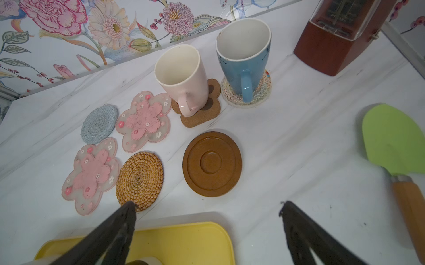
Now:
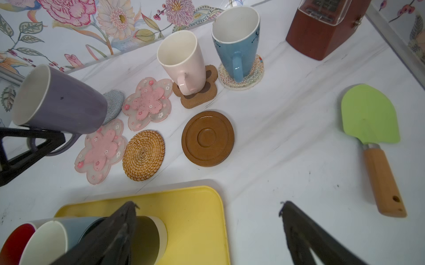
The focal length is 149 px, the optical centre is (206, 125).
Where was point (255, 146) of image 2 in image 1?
[266, 174]
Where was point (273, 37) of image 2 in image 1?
[279, 49]
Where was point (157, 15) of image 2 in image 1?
[154, 24]
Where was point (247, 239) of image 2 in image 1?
out of view
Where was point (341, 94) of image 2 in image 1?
[359, 115]
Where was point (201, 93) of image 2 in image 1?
[203, 110]
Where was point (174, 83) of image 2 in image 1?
[173, 100]
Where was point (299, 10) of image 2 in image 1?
[310, 22]
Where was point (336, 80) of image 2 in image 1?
[352, 99]
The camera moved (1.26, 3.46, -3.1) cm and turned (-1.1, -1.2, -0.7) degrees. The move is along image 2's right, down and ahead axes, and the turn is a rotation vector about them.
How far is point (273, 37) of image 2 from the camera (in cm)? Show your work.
In image 1: (279, 49)
Lens distortion: small, but non-square pixels can throw off triangulation
Depth by eye ≈ 35.8 cm
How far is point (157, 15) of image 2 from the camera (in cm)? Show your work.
In image 1: (154, 24)
Lens distortion: small, but non-square pixels can throw off triangulation
Depth by eye ≈ 46.5 cm
